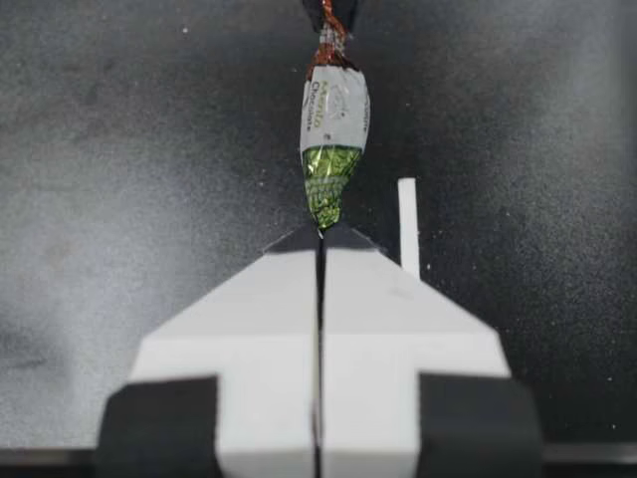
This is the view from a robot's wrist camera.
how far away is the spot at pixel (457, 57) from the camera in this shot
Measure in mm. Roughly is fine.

397 mm

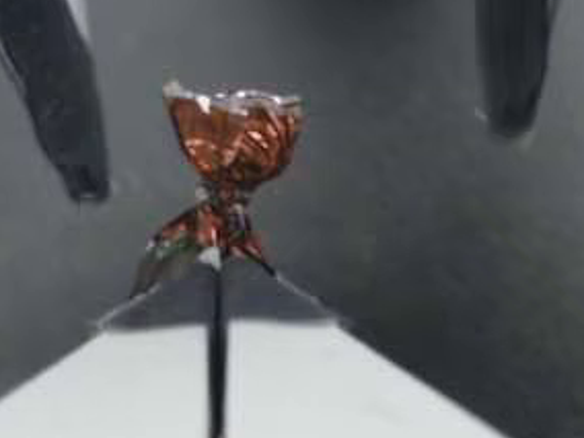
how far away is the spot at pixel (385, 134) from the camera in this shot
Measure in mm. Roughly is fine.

457 mm

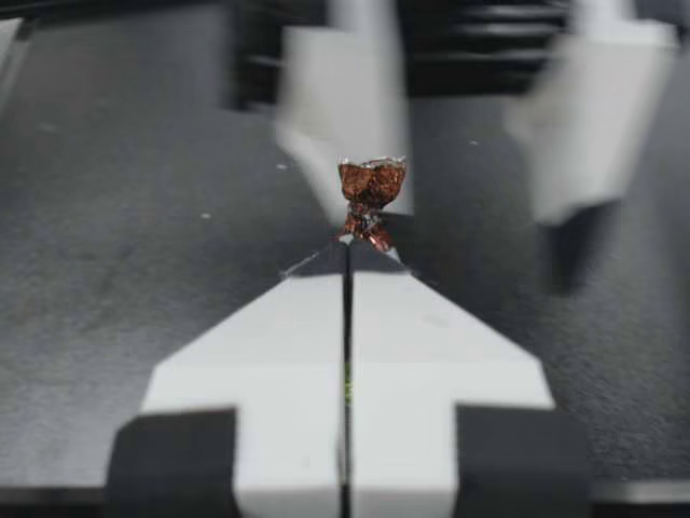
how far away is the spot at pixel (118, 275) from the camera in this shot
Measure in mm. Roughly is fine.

432 mm

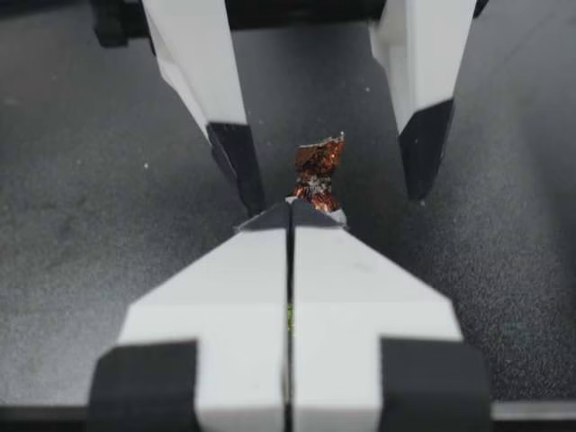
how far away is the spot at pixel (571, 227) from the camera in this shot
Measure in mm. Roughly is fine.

357 mm

